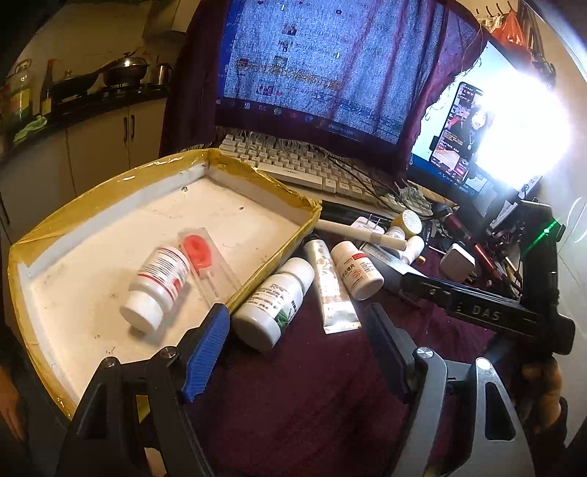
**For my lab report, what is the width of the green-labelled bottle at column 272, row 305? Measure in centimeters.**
3.2cm.

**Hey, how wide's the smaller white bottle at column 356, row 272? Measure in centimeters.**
3.3cm.

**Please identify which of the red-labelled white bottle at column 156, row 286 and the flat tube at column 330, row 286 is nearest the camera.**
The red-labelled white bottle.

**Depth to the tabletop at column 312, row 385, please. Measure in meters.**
0.138m.

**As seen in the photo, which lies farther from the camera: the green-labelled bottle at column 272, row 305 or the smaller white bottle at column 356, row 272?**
The smaller white bottle.

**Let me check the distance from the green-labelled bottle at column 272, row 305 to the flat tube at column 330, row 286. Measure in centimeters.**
7.3cm.

